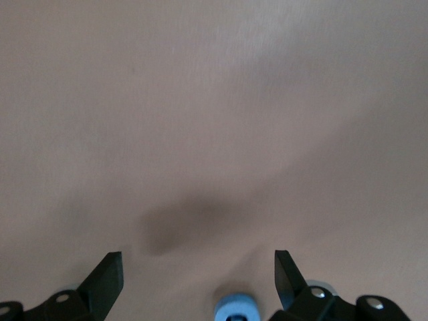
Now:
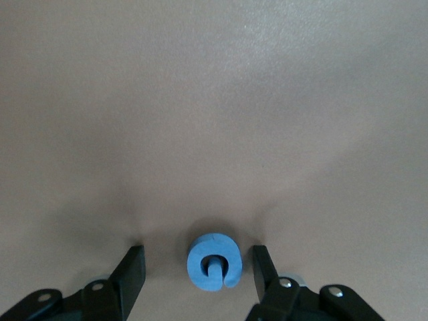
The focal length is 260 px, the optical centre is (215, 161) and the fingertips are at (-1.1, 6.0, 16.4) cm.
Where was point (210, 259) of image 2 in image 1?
[233, 317]
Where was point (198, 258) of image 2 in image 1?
[225, 317]
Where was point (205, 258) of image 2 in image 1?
[229, 316]
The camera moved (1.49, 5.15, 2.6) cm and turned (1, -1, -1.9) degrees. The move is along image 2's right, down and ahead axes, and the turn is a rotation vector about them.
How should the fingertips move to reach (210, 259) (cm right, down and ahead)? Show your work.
Same point in image 1: (233, 317)
Lens distortion: small
With the camera's turn undone = (233, 317) rotated by (-1, 1, 1.9) degrees = (232, 324)
Parallax in y = 324 − 259 = 65 px
Pixels from centre = 324 − 161 = 163 px
Depth = (focal length × move down − pixels from centre × move ahead) ÷ parallax = (260 × 5.15 − 163 × 2.6) ÷ 65 = (1339 − 423.8) ÷ 65 = 915.2 ÷ 65 = 14.1 cm
Right of the camera = (x − centre x) × depth ÷ focal length = (210 − 215) × 14.1 ÷ 260 = -0.3 cm
Down from the camera = (y − centre y) × depth ÷ focal length = (259 − 161) × 14.1 ÷ 260 = 5.3 cm
Offset = (right, down, depth) − fingertips = (-0.3, 5.3, 14.1) − (-1.1, 6.0, 16.4) = (0.8, -0.7, -2.3) cm
Is that point where the fingertips would close? yes
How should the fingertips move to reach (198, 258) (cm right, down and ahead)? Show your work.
Same point in image 1: (225, 317)
Lens distortion: small
With the camera's turn undone = (225, 317) rotated by (-1, 1, 1.9) degrees = (224, 324)
Parallax in y = 324 − 258 = 66 px
Pixels from centre = 324 − 161 = 163 px
Depth = (focal length × move down − pixels from centre × move ahead) ÷ parallax = (260 × 5.15 − 163 × 2.6) ÷ 66 = (1339 − 423.8) ÷ 66 = 915.2 ÷ 66 = 13.9 cm
Right of the camera = (x − centre x) × depth ÷ focal length = (198 − 215) × 13.9 ÷ 260 = -0.9 cm
Down from the camera = (y − centre y) × depth ÷ focal length = (258 − 161) × 13.9 ÷ 260 = 5.2 cm
Offset = (right, down, depth) − fingertips = (-0.9, 5.2, 13.9) − (-1.1, 6.0, 16.4) = (0.2, -0.8, -2.5) cm
Is that point where the fingertips would close? maybe
